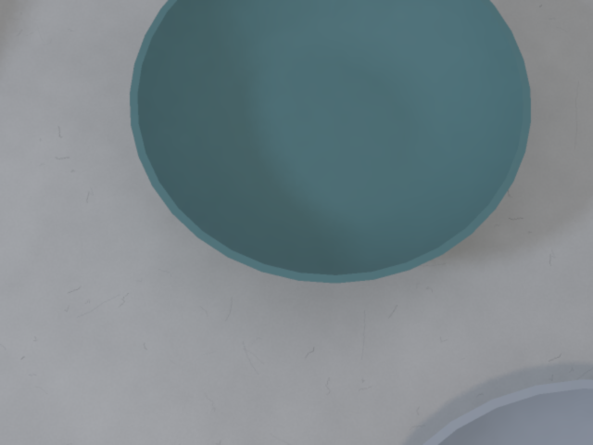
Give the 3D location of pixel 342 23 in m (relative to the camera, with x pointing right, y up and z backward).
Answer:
(0.020, 0.085, -0.397)

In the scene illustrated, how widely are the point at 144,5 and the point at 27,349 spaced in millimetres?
159

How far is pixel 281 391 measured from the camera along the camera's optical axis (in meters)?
0.348

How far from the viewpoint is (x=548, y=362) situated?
0.352m

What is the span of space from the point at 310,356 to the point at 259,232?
0.167ft

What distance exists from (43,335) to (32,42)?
0.131 metres

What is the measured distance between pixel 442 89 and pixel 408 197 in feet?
0.163

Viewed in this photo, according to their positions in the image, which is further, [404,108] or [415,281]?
[404,108]

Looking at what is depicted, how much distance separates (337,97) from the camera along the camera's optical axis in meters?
0.389

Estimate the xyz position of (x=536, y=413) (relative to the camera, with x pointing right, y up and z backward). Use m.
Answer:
(0.081, -0.064, -0.314)

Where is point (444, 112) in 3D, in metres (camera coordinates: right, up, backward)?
(0.061, 0.045, -0.382)

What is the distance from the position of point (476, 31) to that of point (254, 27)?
9.2cm

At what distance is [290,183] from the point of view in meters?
0.375

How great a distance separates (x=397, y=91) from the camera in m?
0.390

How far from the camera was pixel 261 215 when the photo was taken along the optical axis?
1.200ft

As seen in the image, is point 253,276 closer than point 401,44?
Yes

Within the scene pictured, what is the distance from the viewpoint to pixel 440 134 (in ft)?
1.246

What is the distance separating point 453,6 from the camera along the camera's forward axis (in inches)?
14.91

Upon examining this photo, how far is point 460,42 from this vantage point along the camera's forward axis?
0.380 metres

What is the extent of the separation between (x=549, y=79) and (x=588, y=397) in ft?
0.486
